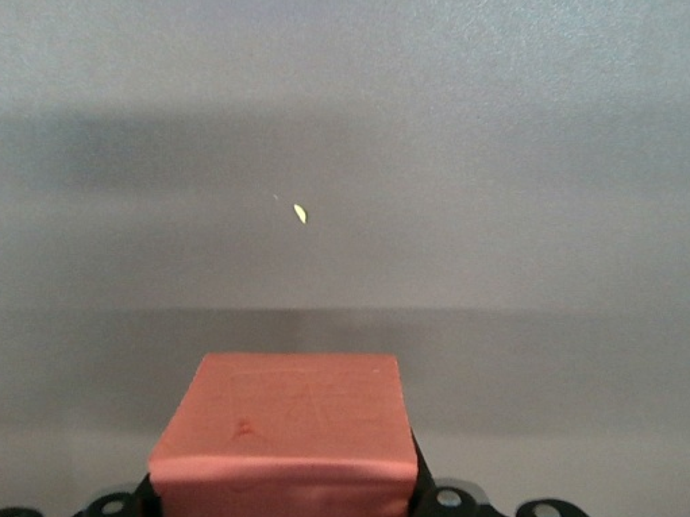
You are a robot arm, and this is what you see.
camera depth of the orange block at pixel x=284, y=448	11.9 cm.
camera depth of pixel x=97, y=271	22.1 cm.
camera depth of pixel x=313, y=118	20.1 cm.
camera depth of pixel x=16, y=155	20.5 cm.
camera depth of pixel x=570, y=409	24.2 cm.
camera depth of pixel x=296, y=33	19.1 cm.
